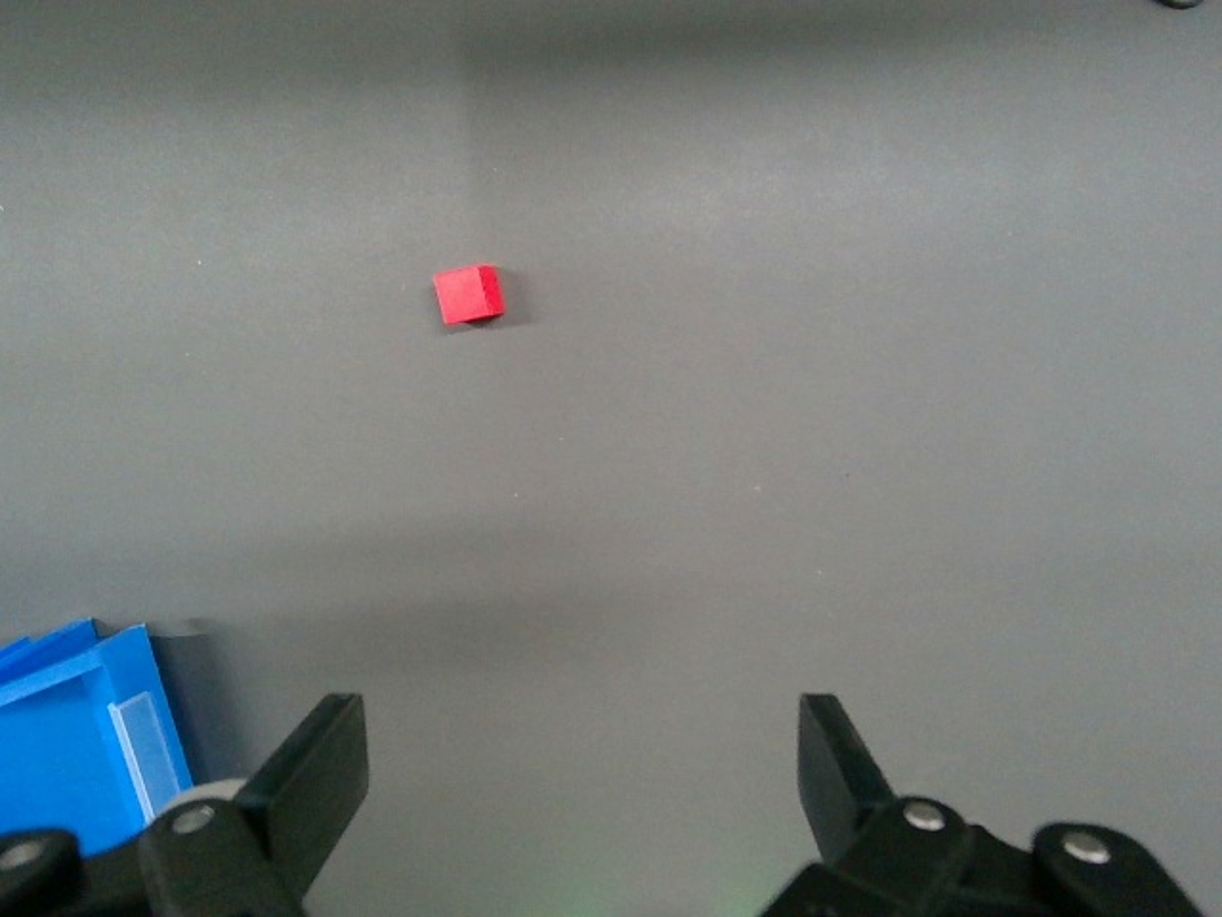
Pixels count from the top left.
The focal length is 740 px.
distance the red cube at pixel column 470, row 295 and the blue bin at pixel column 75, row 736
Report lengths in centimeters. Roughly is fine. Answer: Approx. 48 cm.
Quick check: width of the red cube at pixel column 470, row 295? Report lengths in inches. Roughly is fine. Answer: Approx. 2 in.
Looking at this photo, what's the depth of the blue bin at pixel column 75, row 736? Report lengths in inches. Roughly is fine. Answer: Approx. 23 in.
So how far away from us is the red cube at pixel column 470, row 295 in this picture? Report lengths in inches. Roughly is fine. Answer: Approx. 20 in.
